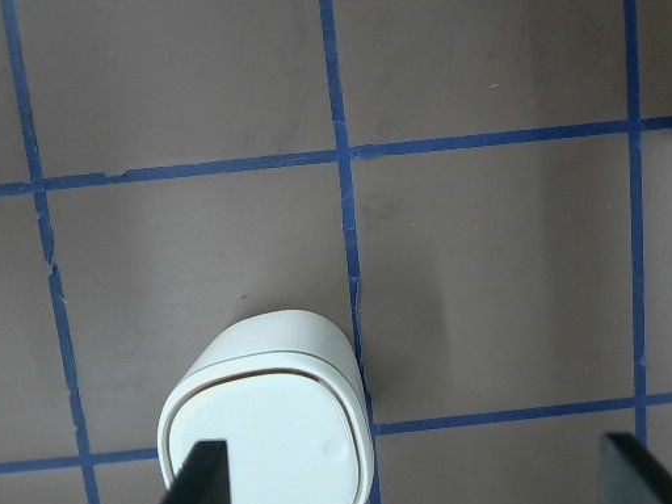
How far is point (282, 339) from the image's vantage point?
410mm

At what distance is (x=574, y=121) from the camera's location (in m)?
0.474

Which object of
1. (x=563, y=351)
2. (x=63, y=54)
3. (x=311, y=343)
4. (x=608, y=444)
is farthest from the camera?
(x=563, y=351)

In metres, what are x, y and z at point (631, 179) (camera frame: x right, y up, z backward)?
(0.242, 0.060, -0.482)

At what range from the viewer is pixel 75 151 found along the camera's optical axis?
1.597ft

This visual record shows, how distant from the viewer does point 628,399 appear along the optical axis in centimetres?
52.0

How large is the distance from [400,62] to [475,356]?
0.825ft

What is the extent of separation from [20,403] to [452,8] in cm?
48.1

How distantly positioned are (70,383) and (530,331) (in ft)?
1.280

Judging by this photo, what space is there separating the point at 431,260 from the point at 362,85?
0.152 metres

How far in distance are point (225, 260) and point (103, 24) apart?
204 millimetres

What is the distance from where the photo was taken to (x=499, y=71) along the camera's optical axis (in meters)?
0.467

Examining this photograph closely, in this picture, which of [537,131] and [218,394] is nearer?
[218,394]

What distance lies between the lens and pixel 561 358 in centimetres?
51.3

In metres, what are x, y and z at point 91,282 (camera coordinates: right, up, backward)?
(-0.200, -0.025, -0.509)

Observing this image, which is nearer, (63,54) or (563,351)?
(63,54)

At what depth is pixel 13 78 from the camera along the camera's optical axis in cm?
47.5

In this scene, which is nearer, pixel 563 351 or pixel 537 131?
pixel 537 131

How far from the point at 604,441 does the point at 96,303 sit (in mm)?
453

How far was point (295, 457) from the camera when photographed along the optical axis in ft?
1.266

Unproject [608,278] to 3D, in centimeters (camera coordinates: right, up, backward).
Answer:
(22.9, -2.3, -49.9)

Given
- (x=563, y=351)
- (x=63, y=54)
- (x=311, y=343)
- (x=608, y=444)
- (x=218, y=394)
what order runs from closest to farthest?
(x=608, y=444), (x=218, y=394), (x=311, y=343), (x=63, y=54), (x=563, y=351)

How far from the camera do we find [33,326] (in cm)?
51.6
